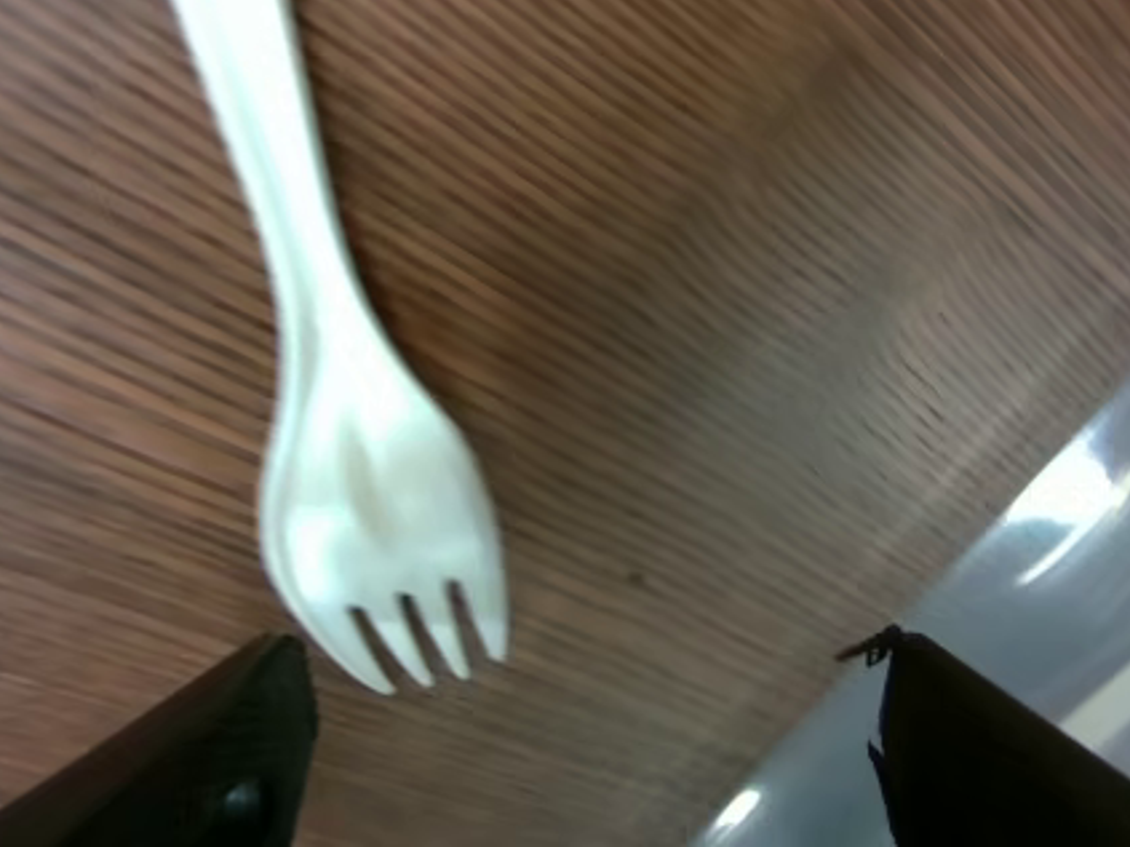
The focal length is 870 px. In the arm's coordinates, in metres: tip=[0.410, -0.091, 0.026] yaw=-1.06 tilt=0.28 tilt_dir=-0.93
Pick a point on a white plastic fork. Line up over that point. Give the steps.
White plastic fork: at (372, 498)
Spot straight below the gripper: (528, 496)
Gap right in the image: about -0.022 m
Gap up in the image: about 0.004 m
Image right, in the arm's axes = (cos(yaw), sin(yaw)) = (cos(-1.06), sin(-1.06)) = (0.489, -0.872)
Image up, in the arm's axes = (-sin(yaw), cos(yaw)) = (0.872, 0.489)
Move = gap right * image right + gap up * image up = -0.022 * (0.489, -0.872) + 0.004 * (0.872, 0.489) = (-0.007, 0.021) m
Target = tip + move = (0.410, -0.091) + (-0.007, 0.021) = (0.403, -0.070) m
Distance to move = sqrt((-0.007)^2 + 0.021^2) = 0.022 m
Lined up to begin with (within 0.02 m)? 0.022 >= 0.02, so no
